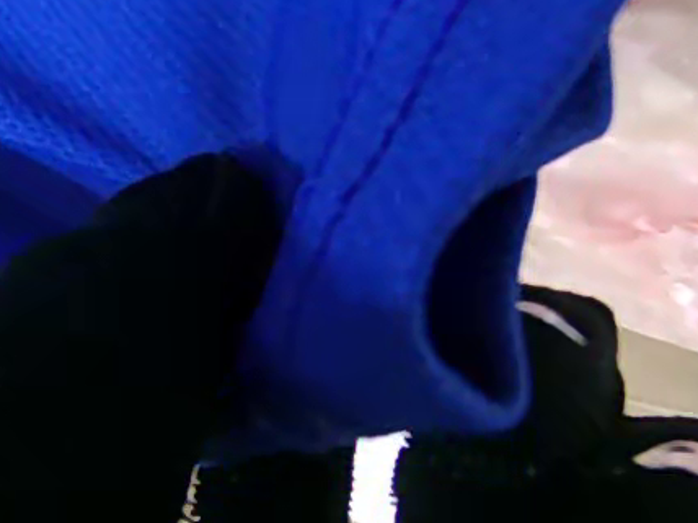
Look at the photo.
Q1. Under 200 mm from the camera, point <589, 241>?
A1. no

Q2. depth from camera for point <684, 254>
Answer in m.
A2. It's 0.34 m away.

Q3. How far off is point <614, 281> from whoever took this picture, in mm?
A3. The camera is 380 mm from point <614, 281>.

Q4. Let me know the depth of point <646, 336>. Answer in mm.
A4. That's 419 mm.

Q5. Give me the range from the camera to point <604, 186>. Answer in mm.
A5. I'd estimate 318 mm.

